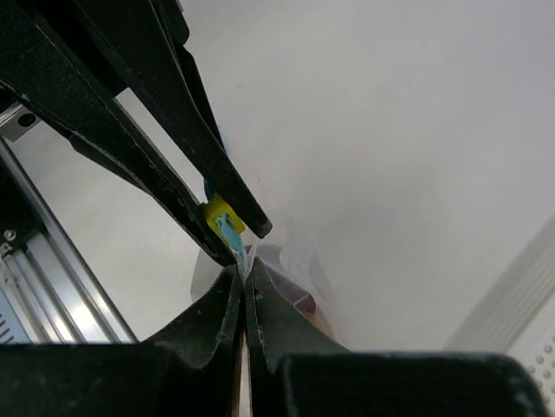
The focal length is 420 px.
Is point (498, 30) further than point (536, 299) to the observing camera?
Yes

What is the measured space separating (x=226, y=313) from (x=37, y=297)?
0.44m

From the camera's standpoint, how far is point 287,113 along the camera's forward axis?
49.1 cm

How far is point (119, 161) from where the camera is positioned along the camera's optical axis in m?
0.12

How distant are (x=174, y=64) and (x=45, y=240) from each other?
445mm

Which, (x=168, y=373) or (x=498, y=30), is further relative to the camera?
(x=498, y=30)

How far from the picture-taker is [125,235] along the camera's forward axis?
46.3 cm

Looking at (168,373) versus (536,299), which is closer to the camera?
(168,373)

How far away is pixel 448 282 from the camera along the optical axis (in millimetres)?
403

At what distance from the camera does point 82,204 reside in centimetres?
48.4

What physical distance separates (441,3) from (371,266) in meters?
0.34

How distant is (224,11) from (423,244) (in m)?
0.40

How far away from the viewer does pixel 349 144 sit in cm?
46.7

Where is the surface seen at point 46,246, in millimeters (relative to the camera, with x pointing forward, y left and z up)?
(469, 269, -44)

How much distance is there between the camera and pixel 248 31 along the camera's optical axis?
544 millimetres

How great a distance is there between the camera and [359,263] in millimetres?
419

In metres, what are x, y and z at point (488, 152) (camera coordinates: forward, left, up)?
(0.444, -0.220, 0.058)

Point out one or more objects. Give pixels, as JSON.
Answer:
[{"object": "slider", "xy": [221, 217]}, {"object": "light blue zip strip", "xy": [232, 236]}]
